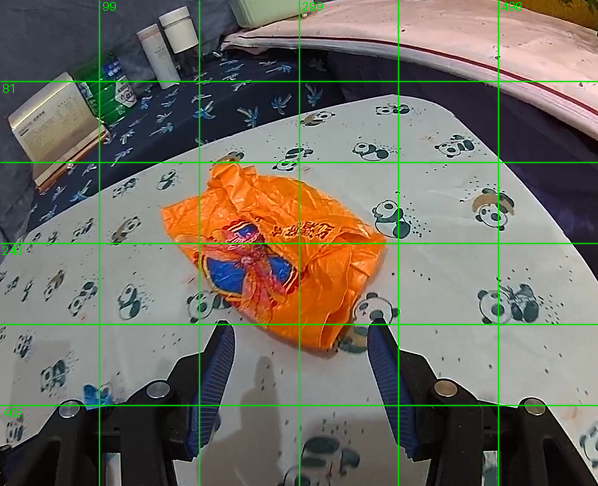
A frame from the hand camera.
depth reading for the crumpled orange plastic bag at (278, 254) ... 18.3 cm
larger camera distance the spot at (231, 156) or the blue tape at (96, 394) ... the spot at (231, 156)
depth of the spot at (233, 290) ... 16.9 cm
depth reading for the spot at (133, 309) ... 19.7 cm
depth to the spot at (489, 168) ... 20.2 cm
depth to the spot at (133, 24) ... 59.8 cm
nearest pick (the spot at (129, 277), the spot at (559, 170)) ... the spot at (129, 277)
